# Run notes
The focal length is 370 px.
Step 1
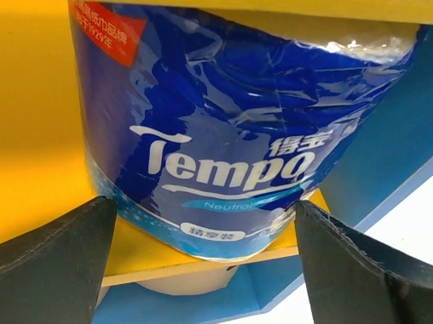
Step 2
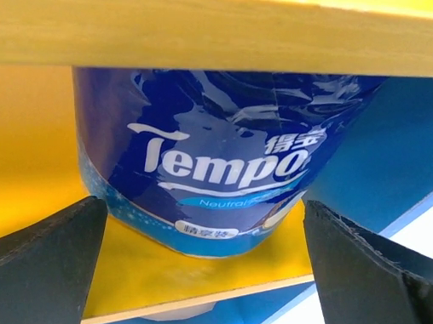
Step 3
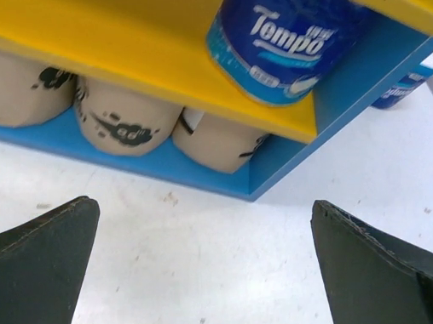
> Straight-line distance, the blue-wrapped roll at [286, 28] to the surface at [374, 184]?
36.0cm.
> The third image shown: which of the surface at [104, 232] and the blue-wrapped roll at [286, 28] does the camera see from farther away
The surface at [104, 232].
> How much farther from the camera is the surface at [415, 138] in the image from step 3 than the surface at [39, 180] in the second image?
47.1cm.
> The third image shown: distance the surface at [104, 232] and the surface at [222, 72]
18.8cm.
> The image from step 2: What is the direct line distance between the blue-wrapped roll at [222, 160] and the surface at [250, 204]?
2.7cm.
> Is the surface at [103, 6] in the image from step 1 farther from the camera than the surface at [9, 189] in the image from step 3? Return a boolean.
False
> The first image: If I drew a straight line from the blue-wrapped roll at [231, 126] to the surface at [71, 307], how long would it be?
7.1cm.
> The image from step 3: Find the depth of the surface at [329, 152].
53.4cm.
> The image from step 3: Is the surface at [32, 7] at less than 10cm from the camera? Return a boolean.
False
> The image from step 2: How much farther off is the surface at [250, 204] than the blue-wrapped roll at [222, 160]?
2.1cm.
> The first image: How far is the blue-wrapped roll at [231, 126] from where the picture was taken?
9.4cm.
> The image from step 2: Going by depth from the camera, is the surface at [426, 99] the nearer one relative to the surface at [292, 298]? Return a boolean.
True
